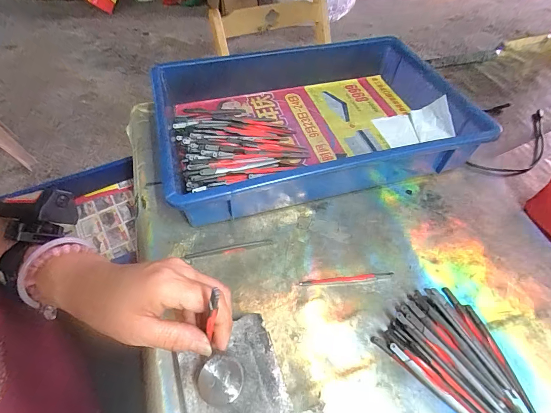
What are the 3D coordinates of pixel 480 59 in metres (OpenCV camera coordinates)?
(0.447, -0.321, 0.669)

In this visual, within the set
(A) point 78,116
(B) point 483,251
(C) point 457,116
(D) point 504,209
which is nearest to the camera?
(B) point 483,251

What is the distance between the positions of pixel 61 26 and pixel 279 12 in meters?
2.05

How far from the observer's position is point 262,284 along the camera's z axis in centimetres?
34.4

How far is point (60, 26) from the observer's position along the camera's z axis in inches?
83.26

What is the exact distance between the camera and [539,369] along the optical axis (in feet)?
0.96

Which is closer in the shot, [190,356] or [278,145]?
[190,356]

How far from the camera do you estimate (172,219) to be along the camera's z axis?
39.3 centimetres

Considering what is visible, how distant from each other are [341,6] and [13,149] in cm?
210.5

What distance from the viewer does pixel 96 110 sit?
4.923ft

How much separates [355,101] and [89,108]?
57.71 inches

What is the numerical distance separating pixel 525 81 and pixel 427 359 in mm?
637

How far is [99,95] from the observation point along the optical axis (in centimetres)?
156.0

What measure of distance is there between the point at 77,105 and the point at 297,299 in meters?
1.68

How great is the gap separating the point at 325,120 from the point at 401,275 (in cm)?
28.9

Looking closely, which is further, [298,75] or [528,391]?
[298,75]

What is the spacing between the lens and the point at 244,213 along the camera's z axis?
398 millimetres

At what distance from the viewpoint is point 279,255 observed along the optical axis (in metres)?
0.36

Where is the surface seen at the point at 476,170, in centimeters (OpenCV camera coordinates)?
(29.9, -5.3, 45.5)

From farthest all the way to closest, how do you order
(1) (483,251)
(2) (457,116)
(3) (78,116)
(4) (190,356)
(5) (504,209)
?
(3) (78,116), (2) (457,116), (5) (504,209), (1) (483,251), (4) (190,356)

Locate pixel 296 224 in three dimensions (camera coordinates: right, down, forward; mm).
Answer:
(27, 24, 392)

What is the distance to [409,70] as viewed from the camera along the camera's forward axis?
1.825 ft

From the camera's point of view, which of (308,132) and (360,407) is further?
(308,132)
